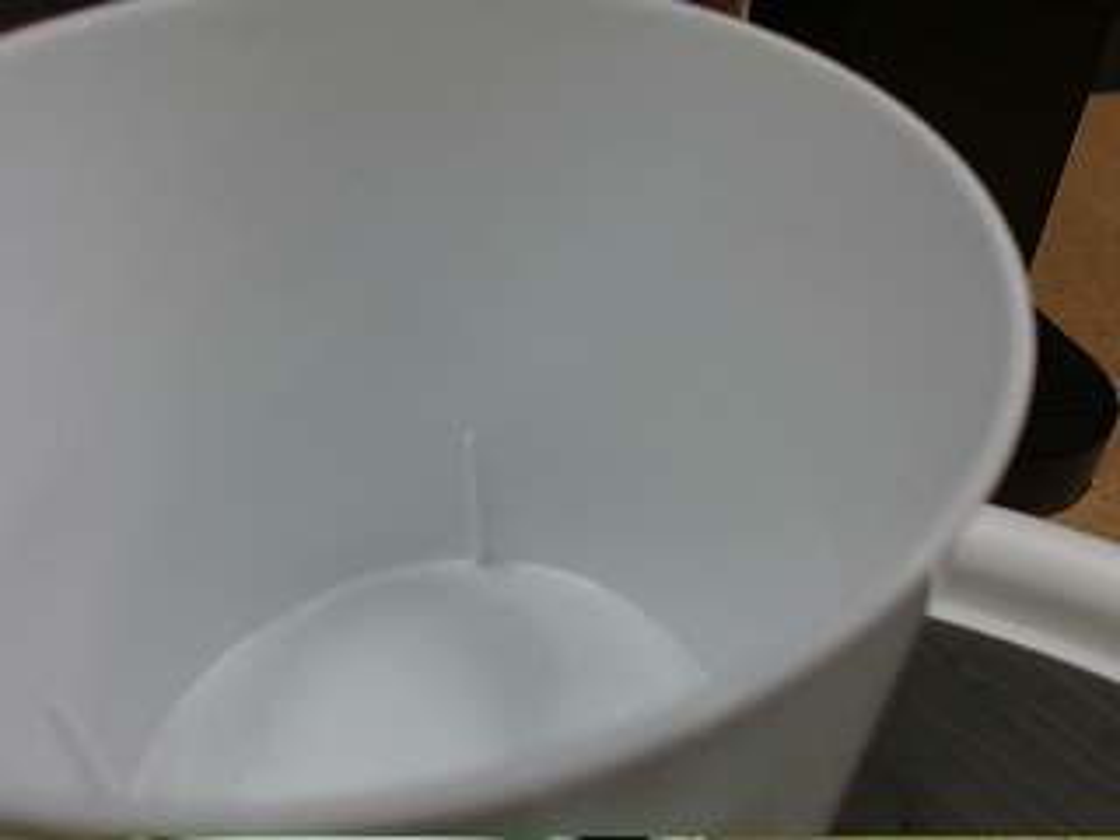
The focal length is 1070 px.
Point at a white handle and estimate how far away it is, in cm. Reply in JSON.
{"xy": [1051, 561], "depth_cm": 14.8}
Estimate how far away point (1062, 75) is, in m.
0.433
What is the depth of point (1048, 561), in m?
0.148
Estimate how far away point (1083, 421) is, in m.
0.429
